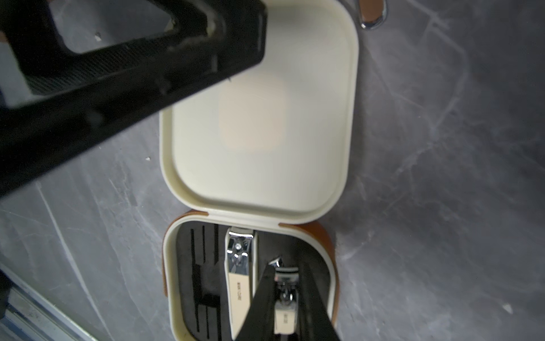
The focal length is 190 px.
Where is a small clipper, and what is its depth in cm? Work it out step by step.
Pixel: (241, 236)
Endpoints: (226, 283), (251, 283)
Size in pixels = 251 - 226 = 25 px
Physical size ≈ 1.7 cm
Distance = focal length * physical size / size in pixels = 190 * 1.7 / 25 = 12.9 cm
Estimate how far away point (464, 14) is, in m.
0.086
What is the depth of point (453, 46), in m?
0.089
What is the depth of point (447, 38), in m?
0.089
